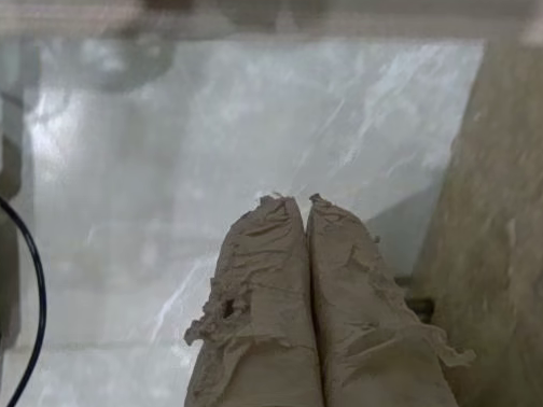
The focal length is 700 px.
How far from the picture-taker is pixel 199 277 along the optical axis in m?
0.804

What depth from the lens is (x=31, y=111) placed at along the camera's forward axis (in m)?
0.634

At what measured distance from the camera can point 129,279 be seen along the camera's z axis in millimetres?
790

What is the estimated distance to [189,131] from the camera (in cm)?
66.5

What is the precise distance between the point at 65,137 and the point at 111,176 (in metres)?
0.060

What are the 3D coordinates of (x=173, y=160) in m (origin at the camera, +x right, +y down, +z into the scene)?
(-0.096, -0.041, 0.685)

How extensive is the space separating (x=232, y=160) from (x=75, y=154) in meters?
0.151

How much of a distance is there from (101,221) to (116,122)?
0.412 feet

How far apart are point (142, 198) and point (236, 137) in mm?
120

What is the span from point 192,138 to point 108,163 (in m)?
0.087

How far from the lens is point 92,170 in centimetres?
68.3

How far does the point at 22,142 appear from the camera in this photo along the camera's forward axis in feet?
2.145

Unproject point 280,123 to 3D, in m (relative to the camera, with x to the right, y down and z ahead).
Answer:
(0.008, -0.076, 0.673)

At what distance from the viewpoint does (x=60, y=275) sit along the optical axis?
2.529 ft

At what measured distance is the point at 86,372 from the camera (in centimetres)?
87.6

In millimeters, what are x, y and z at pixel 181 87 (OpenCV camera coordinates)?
(-82, -103, 632)

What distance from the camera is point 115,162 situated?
67.9 cm

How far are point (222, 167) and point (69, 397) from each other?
1.331 ft
